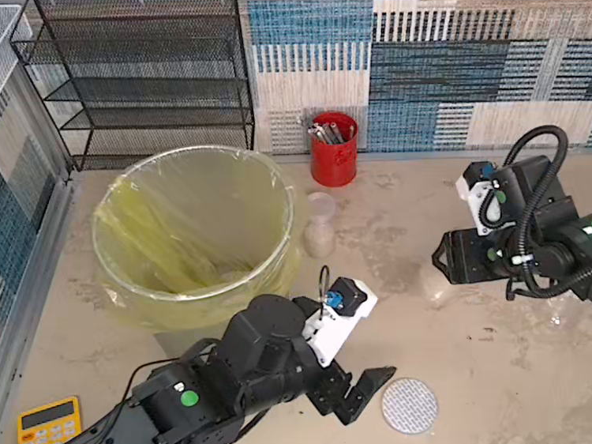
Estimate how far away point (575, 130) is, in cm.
123.6
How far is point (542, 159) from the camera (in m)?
0.625
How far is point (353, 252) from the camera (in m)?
1.088
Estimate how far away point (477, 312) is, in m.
1.009
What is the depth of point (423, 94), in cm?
116.7
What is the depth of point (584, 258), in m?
0.550
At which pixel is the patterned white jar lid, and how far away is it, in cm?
(409, 405), 89.3 cm
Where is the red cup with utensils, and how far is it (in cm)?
(333, 135), 105.8 cm
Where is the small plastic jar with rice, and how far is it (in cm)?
(320, 234), 104.1 cm
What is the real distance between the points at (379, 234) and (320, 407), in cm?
50.2
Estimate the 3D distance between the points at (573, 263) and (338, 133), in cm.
57.1
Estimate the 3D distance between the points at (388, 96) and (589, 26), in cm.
37.3
